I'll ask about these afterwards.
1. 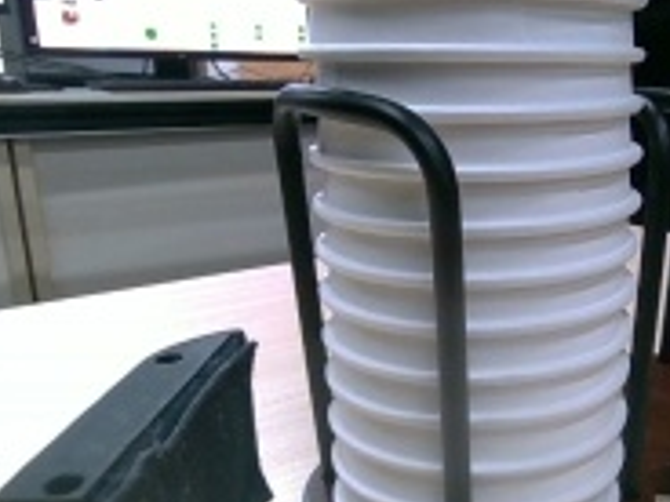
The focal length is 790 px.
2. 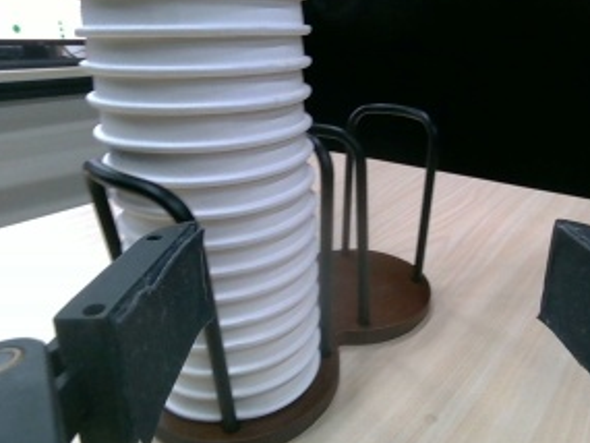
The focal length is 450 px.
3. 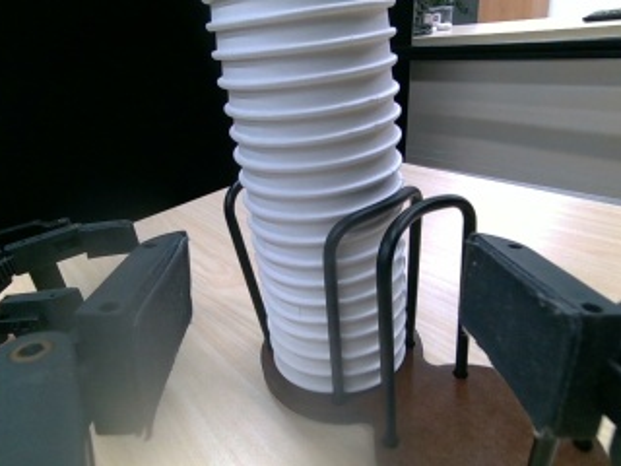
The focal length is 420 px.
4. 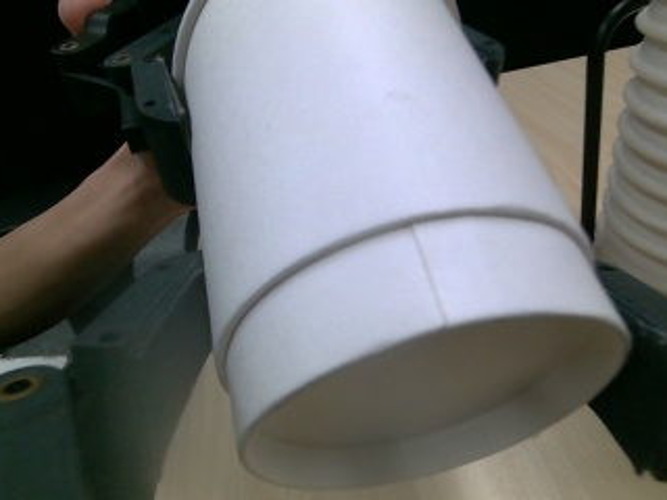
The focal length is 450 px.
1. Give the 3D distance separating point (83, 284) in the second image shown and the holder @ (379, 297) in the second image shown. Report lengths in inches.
9.0
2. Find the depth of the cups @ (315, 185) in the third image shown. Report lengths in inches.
7.6
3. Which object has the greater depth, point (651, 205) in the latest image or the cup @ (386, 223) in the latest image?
point (651, 205) in the latest image
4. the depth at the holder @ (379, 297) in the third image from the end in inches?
11.8
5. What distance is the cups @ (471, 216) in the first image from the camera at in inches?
7.0
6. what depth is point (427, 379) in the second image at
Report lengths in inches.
9.5
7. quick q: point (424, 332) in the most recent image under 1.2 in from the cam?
no
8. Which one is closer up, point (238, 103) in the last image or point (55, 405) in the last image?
point (55, 405) in the last image
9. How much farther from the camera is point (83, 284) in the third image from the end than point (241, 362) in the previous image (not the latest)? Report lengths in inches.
2.4
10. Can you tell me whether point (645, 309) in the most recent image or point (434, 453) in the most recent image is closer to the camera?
point (645, 309) in the most recent image
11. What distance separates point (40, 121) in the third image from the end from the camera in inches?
56.2
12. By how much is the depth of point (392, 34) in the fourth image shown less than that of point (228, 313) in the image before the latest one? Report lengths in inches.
10.6
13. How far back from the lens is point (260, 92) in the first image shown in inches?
54.7
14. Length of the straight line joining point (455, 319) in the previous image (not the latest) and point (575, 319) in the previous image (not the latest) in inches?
10.6
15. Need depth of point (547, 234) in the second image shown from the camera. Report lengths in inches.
15.9
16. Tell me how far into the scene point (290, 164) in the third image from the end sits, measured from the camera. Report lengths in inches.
7.0
